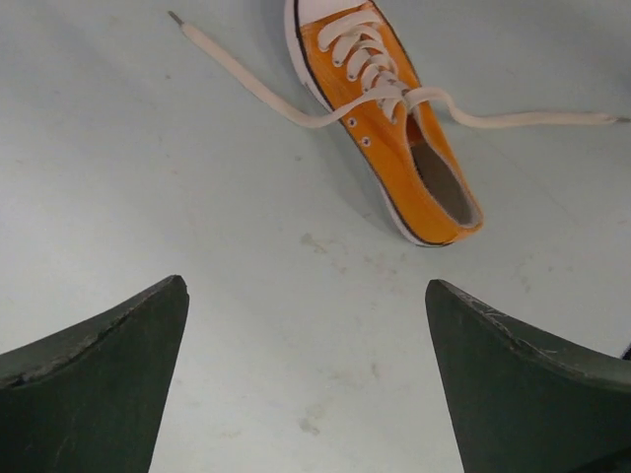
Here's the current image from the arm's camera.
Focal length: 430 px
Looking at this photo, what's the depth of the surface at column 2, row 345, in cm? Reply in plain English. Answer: The distance between the lens and the surface at column 2, row 345 is 33.9 centimeters.
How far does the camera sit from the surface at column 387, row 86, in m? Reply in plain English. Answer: The surface at column 387, row 86 is at a depth of 0.304 meters.
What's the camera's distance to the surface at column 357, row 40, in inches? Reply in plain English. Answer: The range from the camera to the surface at column 357, row 40 is 12.9 inches.
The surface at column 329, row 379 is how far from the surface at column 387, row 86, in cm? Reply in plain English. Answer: Going straight from the surface at column 387, row 86 to the surface at column 329, row 379 covers 23.4 centimeters.
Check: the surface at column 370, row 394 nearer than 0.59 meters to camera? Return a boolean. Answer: True
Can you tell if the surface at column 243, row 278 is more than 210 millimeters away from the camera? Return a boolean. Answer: True
